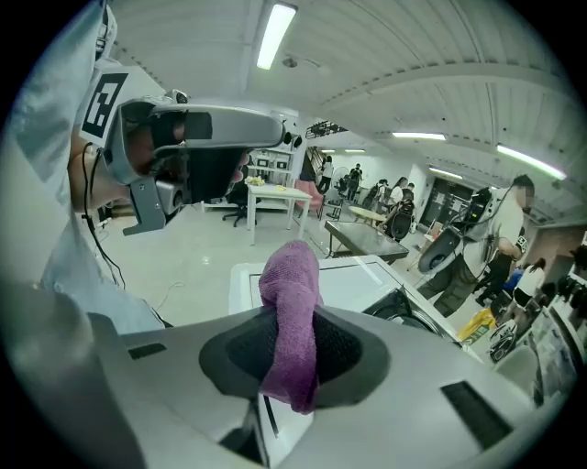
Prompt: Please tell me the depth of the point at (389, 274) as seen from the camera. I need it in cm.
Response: around 48.5 cm

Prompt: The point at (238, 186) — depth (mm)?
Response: around 2185 mm

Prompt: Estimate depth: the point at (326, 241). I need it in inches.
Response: around 99.0 in

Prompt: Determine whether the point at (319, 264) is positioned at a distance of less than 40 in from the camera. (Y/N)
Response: Y

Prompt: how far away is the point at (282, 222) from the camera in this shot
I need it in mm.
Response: around 2934 mm

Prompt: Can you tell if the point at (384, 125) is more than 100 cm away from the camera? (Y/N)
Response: Y

